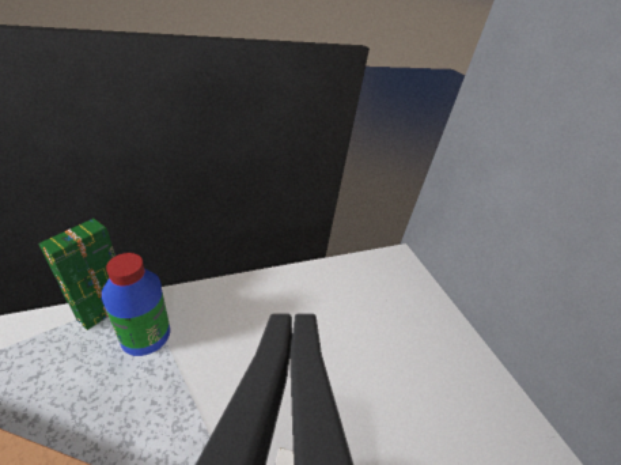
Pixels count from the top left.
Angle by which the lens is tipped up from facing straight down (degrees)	50°
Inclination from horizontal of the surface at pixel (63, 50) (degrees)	90°
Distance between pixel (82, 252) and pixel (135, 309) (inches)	3.1in
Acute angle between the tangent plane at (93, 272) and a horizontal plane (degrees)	90°
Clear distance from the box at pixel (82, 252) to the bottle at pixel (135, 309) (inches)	1.0in
